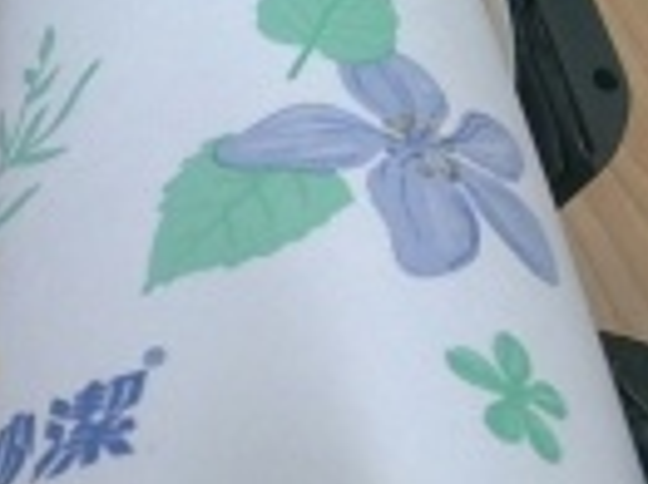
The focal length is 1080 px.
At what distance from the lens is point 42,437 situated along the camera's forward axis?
0.193 feet

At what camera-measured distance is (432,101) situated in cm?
7.9

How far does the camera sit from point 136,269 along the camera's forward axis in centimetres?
6.4

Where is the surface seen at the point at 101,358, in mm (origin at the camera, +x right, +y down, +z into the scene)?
(-13, 7, 61)

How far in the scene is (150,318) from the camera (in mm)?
61

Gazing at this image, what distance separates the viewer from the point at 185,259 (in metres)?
0.064

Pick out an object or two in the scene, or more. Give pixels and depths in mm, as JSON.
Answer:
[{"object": "cup", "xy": [299, 466], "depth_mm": 55}]

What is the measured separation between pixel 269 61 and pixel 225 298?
0.022 metres

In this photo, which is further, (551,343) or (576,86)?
(576,86)

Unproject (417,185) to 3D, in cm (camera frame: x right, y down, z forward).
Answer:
(0.6, -0.3, 7.1)

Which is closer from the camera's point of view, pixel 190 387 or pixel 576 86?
pixel 190 387

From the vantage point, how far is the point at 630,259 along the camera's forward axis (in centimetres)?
26.5

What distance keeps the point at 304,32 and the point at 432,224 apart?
0.064 ft

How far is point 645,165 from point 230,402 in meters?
0.249

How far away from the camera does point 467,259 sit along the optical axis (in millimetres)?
68

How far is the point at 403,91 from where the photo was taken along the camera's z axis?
7.8 cm
